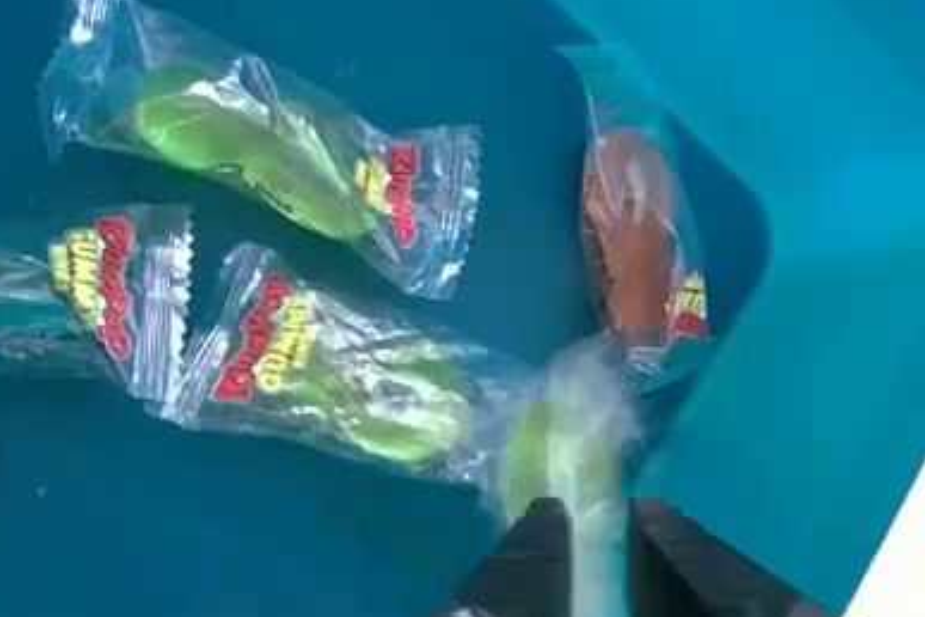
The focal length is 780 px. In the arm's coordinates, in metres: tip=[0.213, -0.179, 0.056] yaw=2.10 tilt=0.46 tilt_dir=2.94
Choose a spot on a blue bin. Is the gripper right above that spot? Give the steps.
Blue bin: at (44, 546)
Spot straight below the gripper: (513, 492)
Gap right in the image ≈ -0.087 m
Gap up in the image ≈ -0.007 m
Image right, in the arm's axes = (cos(yaw), sin(yaw)) = (cos(2.10), sin(2.10)) = (-0.505, 0.863)
Image up, in the arm's axes = (-sin(yaw), cos(yaw)) = (-0.863, -0.505)
Move = gap right × image right + gap up × image up = -0.087 × (-0.505, 0.863) + (-0.007) × (-0.863, -0.505) = (0.050, -0.072) m
Goal = tip + move = (0.213, -0.179) + (0.050, -0.072) = (0.263, -0.251) m
Distance to move = √(0.050² + (-0.072)²) = 0.088 m
Lined up (within 0.02 m)? 0.088 ≥ 0.02, so no
